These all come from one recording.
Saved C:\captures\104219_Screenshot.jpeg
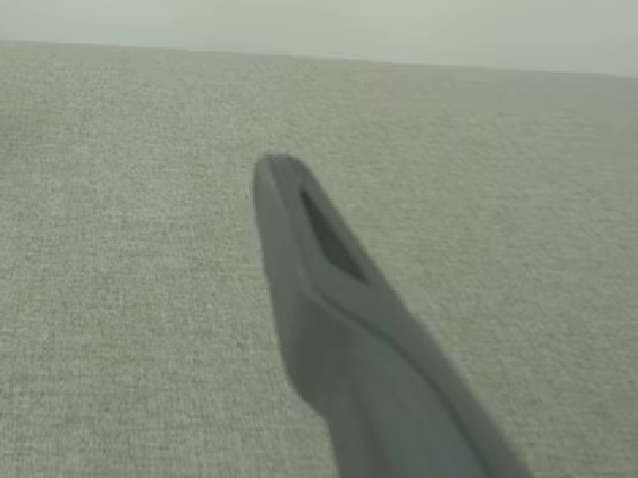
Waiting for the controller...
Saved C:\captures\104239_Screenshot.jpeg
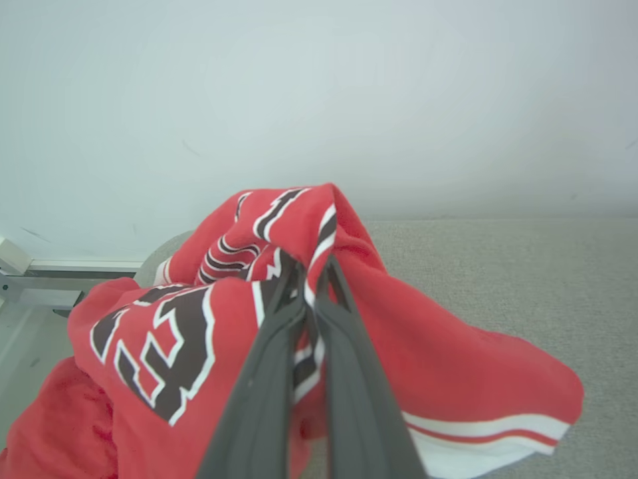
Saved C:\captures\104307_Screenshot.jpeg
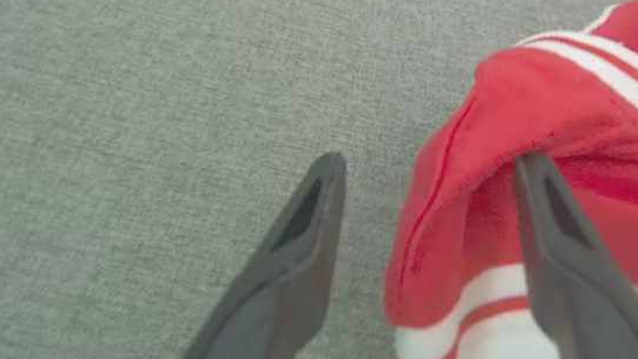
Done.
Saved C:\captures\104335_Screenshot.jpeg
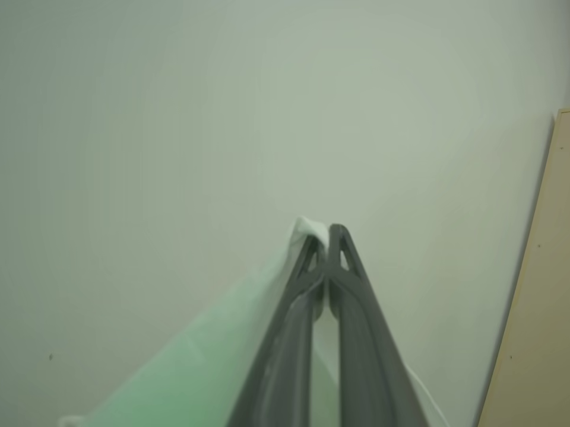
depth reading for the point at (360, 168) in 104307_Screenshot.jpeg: 177 millimetres
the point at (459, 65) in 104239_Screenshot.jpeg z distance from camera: 372 millimetres
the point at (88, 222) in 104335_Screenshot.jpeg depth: 460 millimetres
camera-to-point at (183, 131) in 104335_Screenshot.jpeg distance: 509 millimetres
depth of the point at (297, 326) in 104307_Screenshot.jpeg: 85 millimetres
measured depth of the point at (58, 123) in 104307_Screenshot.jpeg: 176 millimetres
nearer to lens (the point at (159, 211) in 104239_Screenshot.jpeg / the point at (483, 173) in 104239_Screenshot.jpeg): The point at (483, 173) in 104239_Screenshot.jpeg
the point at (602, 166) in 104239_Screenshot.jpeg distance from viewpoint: 456 millimetres
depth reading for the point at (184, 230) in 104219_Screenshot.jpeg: 302 millimetres
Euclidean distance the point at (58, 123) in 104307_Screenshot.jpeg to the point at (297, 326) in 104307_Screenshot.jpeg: 121 millimetres
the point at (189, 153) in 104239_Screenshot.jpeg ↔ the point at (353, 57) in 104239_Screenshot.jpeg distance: 260 millimetres
